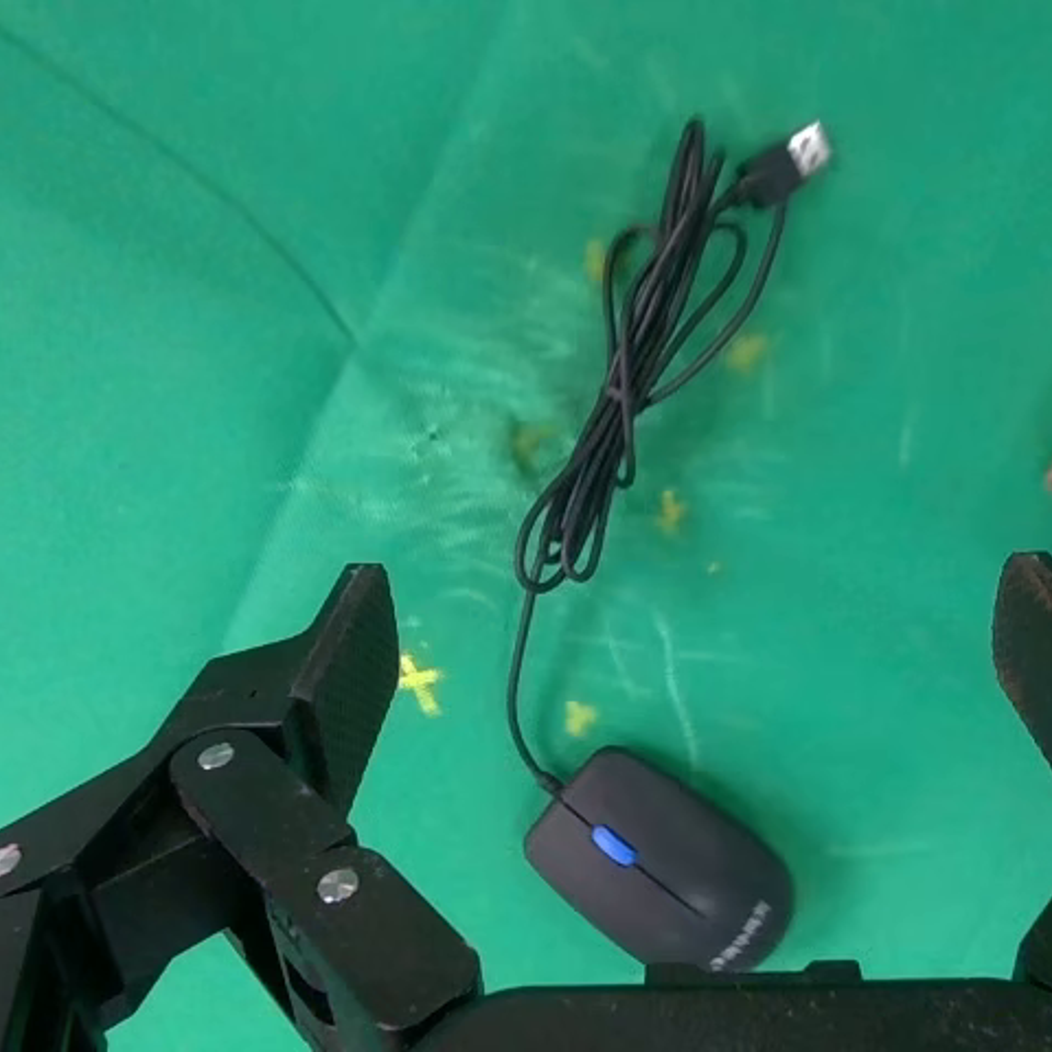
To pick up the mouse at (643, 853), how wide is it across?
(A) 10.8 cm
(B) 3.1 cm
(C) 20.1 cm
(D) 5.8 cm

D

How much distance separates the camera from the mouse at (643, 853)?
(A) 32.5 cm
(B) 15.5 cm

A

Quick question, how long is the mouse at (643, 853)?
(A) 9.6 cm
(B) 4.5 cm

A

